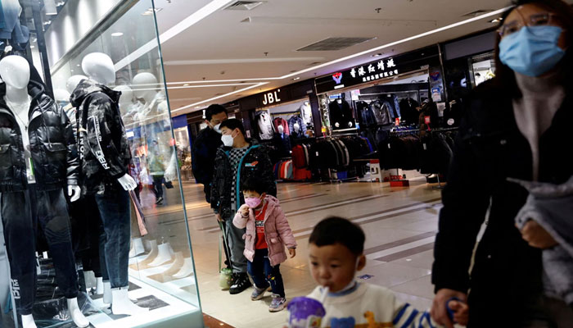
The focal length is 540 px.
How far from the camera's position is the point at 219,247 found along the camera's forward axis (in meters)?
4.72

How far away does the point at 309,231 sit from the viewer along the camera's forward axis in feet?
21.2

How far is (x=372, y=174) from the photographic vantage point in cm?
1153

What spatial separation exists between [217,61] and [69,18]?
644cm

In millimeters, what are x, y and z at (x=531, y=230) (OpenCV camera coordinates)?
(511, 139, 1118)

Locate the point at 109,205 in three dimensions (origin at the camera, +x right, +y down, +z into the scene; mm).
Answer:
(-1100, 257, 3328)

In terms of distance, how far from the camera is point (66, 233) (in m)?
3.21

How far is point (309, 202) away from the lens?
375 inches

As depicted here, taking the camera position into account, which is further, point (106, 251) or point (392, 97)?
point (392, 97)

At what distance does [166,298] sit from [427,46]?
8915 mm

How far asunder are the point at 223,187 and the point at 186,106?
14698 mm

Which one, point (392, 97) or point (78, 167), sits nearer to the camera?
point (78, 167)

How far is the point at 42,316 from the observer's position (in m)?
3.12

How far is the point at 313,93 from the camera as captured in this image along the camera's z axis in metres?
14.2

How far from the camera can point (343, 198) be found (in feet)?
30.6

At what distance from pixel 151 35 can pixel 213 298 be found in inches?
81.7

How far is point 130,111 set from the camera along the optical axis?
3.36 metres

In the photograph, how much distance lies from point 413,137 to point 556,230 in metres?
8.87

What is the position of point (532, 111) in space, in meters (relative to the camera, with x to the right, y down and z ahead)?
(0.54, -0.12, 1.18)

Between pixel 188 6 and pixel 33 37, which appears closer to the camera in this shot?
pixel 33 37

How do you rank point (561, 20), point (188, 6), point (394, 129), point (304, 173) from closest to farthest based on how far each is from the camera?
1. point (561, 20)
2. point (188, 6)
3. point (394, 129)
4. point (304, 173)

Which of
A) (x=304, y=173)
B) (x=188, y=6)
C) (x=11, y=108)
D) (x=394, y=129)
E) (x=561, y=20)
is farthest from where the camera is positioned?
(x=304, y=173)

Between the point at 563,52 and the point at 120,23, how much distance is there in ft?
9.46
